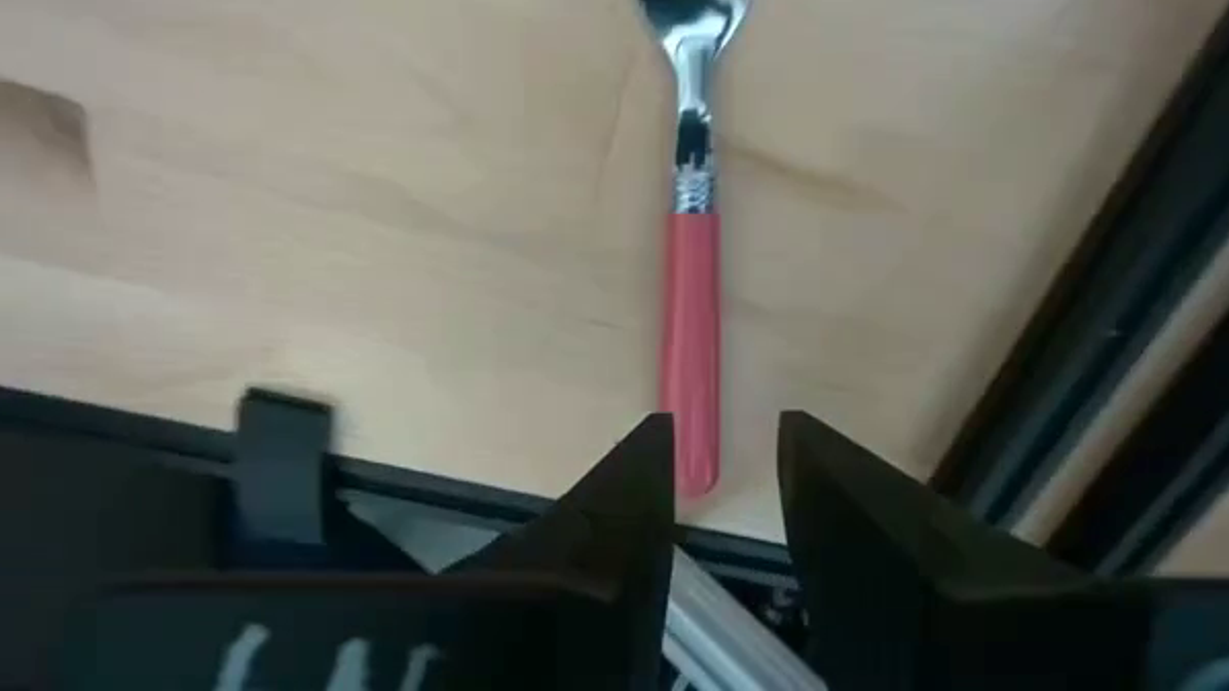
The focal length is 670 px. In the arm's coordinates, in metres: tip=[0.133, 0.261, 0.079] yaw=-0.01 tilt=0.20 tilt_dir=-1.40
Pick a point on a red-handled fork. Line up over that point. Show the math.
Red-handled fork: pixel (693, 260)
Spot straight below the gripper: (686, 230)
Error right in the image ≈ 0.002 m
Error up in the image ≈ -0.008 m
Image right, in the arm's axes = (cos(yaw), sin(yaw)) = (cos(-0.01), sin(-0.01)) = (1.000, -0.010)
Image up, in the arm's axes = (-sin(yaw), cos(yaw)) = (0.010, 1.000)
Move = error right * image right + error up * image up = 0.002 * (1.000, -0.010) + (-0.008) * (0.010, 1.000) = (0.002, -0.008) m
Target = tip + move = (0.133, 0.261) + (0.002, -0.008) = (0.135, 0.253) m
Distance to move = sqrt(0.002^2 + (-0.008)^2) = 0.008 m
Lined up before the move (within 0.02 m)? 0.008 < 0.02, so yes
